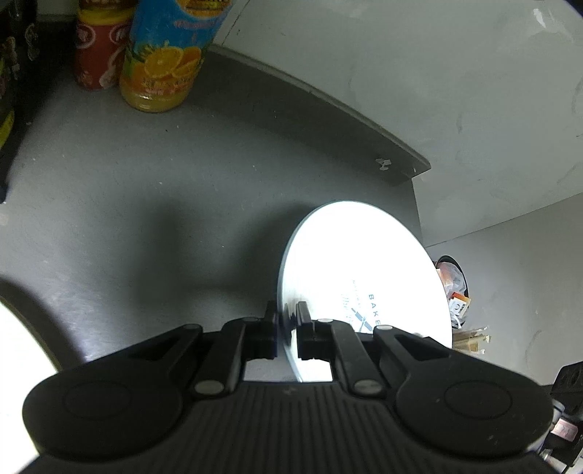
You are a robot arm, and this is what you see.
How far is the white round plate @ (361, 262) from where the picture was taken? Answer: 0.200m.
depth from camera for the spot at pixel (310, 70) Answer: 0.280m.
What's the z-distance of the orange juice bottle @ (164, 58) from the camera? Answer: 0.164m.
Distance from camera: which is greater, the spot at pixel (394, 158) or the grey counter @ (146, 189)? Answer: The spot at pixel (394, 158).
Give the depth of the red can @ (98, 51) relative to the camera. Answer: 0.151m.
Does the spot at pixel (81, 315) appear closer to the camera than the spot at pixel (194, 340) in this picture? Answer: No.
